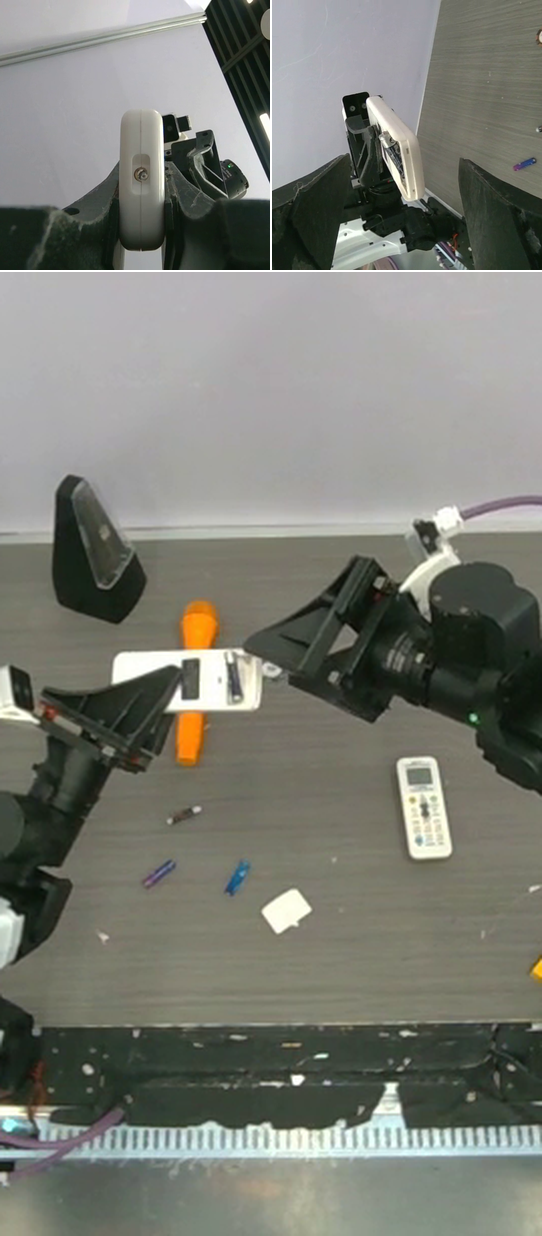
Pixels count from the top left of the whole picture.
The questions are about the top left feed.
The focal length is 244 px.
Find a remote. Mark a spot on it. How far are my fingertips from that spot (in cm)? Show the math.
Where the fingertips would meet: at (146, 165), depth ≈ 14.9 cm
Remote: at (141, 185), depth ≈ 8.7 cm
Forward = object depth − fingertip depth = 8.7 − 14.9 = -6.2 cm
Right of the fingertips ≈ -0.1 cm
Down from the fingertips ≈ 0.0 cm
Total distance = √(forward² + right² + down²) = √((-6.2)² + (-0.1)² + 0.0²) = 6.2 cm
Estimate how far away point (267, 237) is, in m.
0.031
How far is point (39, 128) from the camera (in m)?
0.806
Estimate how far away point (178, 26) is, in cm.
99.9
